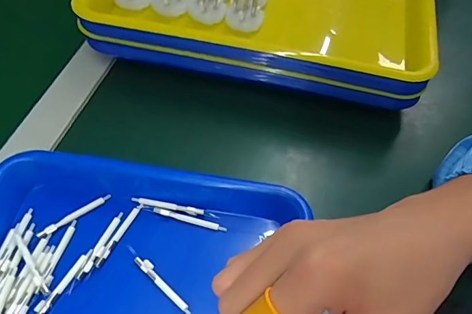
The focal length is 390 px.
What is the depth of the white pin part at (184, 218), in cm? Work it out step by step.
Edge pixels: (151, 209), (226, 229)
True size ≈ 6.2 cm
Size in the image = √((226 - 151)² + (229 - 209)²) = 78 px
Distance from the camera = focal length · true size / size in the image = 390 · 6.2 / 78 = 31.0 cm
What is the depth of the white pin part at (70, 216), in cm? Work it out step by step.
Edge pixels: (38, 236), (110, 195)
True size ≈ 6.4 cm
Size in the image = √((110 - 38)² + (236 - 195)²) = 83 px
Distance from the camera = focal length · true size / size in the image = 390 · 6.4 / 83 = 30.1 cm
